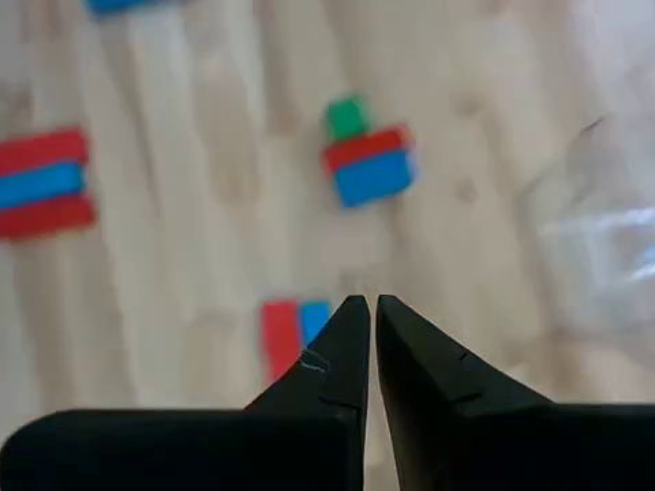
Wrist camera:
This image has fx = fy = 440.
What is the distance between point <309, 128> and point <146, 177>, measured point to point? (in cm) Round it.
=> 14 cm
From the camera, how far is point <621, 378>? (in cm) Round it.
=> 37 cm
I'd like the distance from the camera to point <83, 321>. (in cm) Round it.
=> 35 cm
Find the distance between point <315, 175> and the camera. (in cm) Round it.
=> 38 cm
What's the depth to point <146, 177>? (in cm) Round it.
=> 37 cm
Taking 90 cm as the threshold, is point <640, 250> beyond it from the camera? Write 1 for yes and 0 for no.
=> 0
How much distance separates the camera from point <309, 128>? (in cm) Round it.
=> 38 cm
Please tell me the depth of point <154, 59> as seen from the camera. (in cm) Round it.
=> 39 cm
